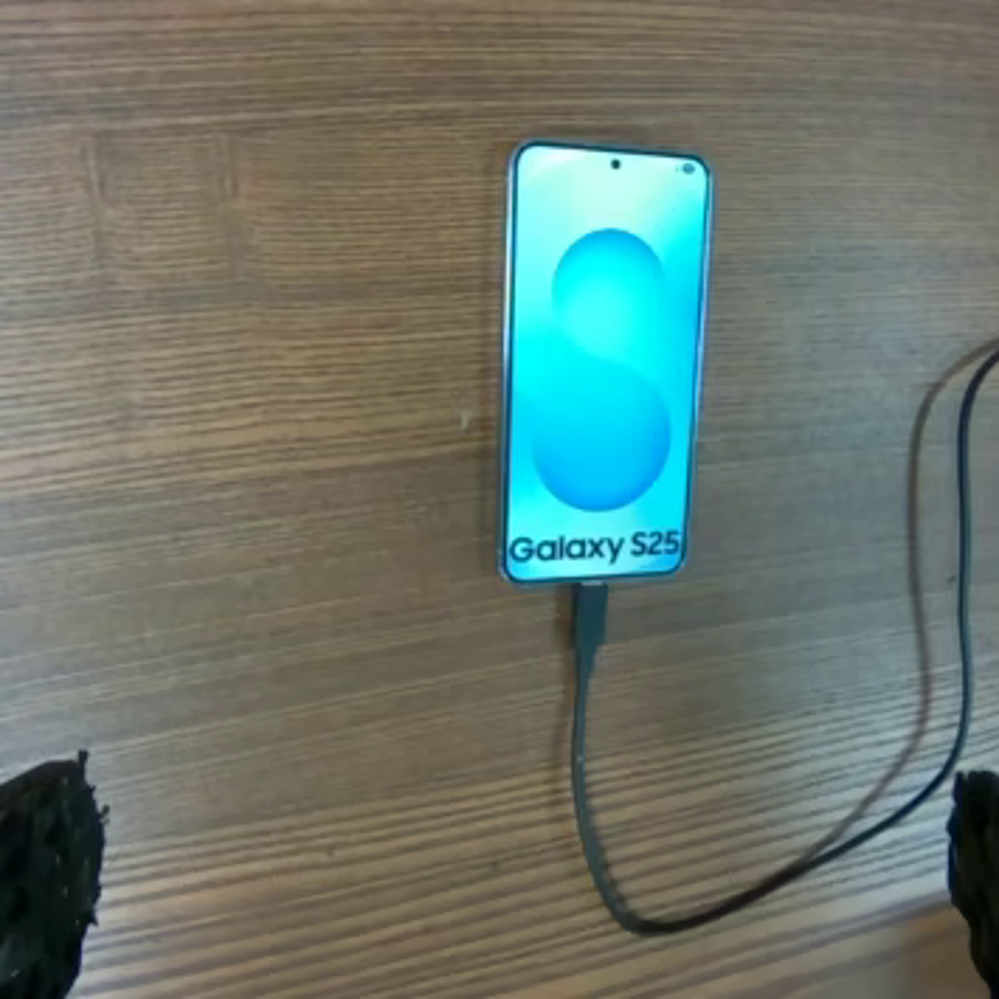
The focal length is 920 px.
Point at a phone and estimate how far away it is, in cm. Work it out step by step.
Location: (612, 206)
Edge pixels: (599, 577), (611, 150)
Size in the image = sqrt((611 - 599)^2 + (577 - 150)^2) = 427 px
Physical size: about 14.4 cm
Distance = focal length * physical size / size in the image = 920 * 14.4 / 427 = 31.0 cm
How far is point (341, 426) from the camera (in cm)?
29.4
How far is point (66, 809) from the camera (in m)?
0.089
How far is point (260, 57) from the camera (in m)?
0.265
